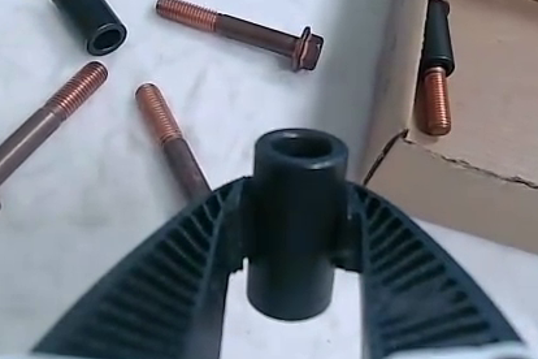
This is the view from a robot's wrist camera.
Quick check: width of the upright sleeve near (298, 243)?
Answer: 1.9 centimetres
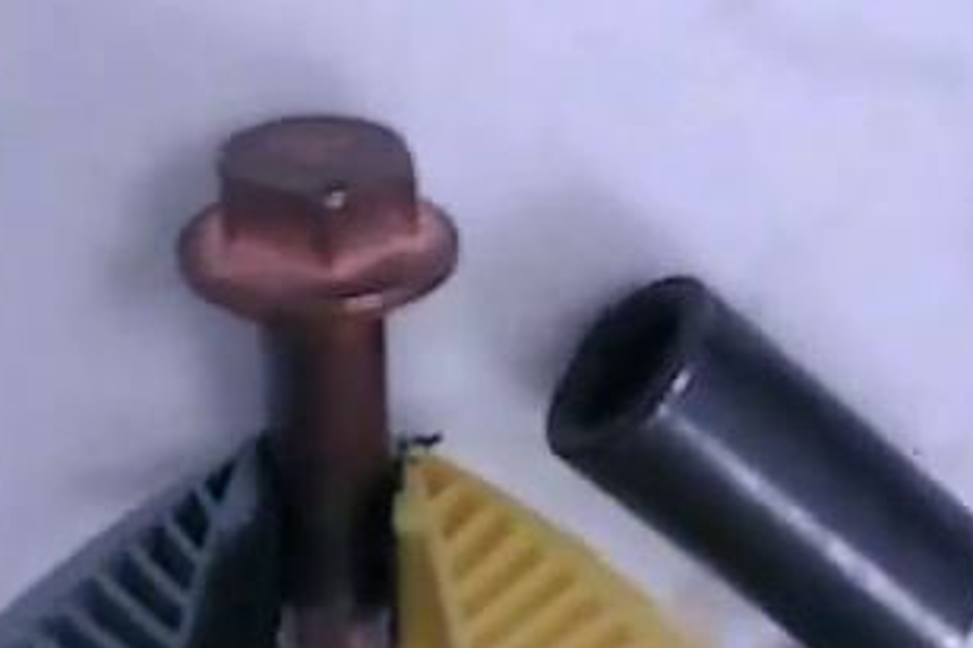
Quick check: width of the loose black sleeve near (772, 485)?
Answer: 1.7 centimetres
